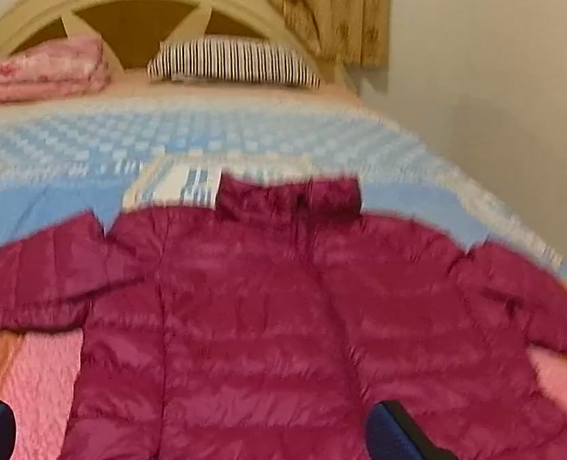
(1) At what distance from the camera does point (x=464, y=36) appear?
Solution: 1809 millimetres
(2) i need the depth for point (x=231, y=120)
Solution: 1004 millimetres
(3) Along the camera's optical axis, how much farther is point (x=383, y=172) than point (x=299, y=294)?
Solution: 406 millimetres
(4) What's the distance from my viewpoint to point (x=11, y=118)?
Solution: 969 millimetres
